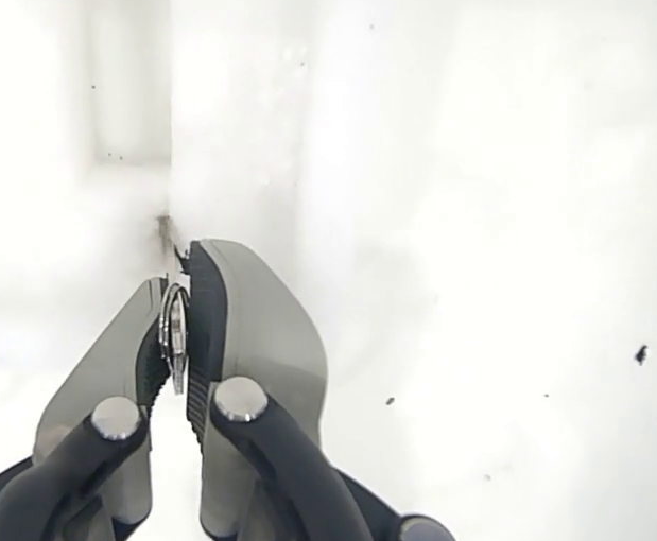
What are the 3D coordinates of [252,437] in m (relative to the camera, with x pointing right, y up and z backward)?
(-0.012, -0.026, -0.079)

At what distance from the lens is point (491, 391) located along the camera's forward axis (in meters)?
0.21

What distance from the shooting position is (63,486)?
0.219 feet

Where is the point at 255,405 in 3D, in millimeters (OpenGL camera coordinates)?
(-12, -23, -85)

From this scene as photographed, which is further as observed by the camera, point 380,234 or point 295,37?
point 380,234

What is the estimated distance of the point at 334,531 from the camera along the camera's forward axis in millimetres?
68

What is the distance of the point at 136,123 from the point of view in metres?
0.15

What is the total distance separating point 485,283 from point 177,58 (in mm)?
127

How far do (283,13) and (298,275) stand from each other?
0.08 metres

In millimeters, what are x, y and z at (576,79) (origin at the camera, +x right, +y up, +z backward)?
(70, 55, -164)

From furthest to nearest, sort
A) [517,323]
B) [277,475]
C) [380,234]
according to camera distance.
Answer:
[517,323]
[380,234]
[277,475]

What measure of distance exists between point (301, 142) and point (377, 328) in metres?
0.07

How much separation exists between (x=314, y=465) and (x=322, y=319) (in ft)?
0.37

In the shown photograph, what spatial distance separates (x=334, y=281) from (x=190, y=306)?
75mm

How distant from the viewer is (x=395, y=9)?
0.15m

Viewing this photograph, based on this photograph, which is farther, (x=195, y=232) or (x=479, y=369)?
(x=479, y=369)

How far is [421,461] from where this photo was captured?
22.8cm

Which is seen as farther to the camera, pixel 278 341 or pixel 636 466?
pixel 636 466

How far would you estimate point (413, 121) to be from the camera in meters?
0.16

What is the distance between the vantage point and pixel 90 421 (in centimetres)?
7.9

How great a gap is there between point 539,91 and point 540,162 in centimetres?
2.2

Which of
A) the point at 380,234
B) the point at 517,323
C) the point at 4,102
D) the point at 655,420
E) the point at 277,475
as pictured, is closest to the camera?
the point at 277,475

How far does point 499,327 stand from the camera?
0.20 meters
